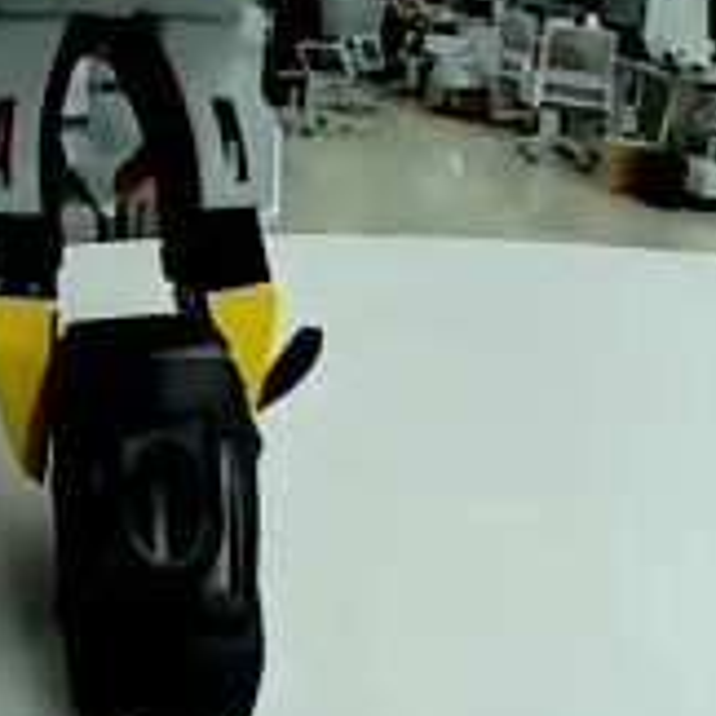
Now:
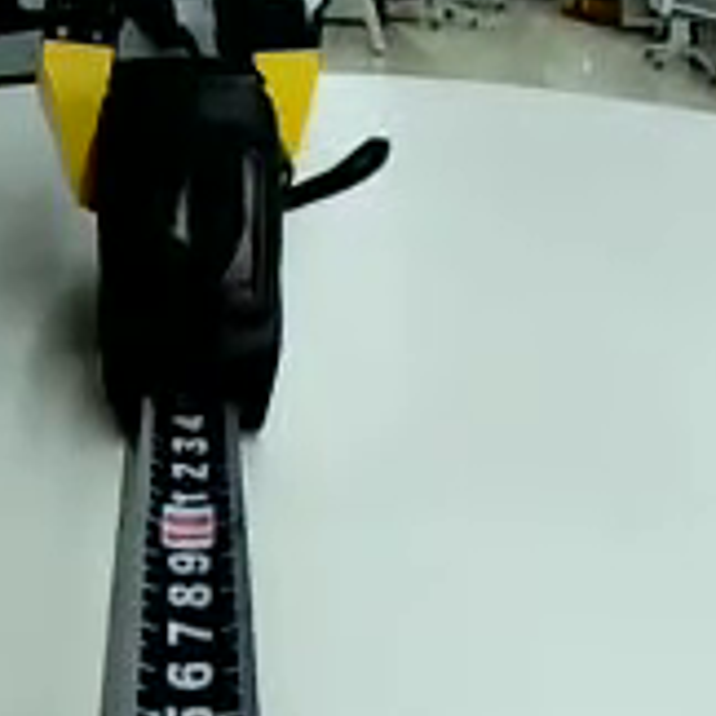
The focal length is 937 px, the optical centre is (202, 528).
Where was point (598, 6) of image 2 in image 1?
[467, 102]
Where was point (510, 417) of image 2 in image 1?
[479, 647]
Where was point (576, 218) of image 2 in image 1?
[507, 390]
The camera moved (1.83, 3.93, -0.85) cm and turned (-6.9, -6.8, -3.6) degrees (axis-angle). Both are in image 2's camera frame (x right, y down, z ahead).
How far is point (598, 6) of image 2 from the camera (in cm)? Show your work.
Match in image 1: (467, 102)
Lens distortion: too large to triangulate
Depth ~ 438.5 cm
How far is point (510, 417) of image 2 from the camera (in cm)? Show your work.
Match in image 1: (479, 647)
Lens distortion: too large to triangulate
Depth ~ 24.6 cm
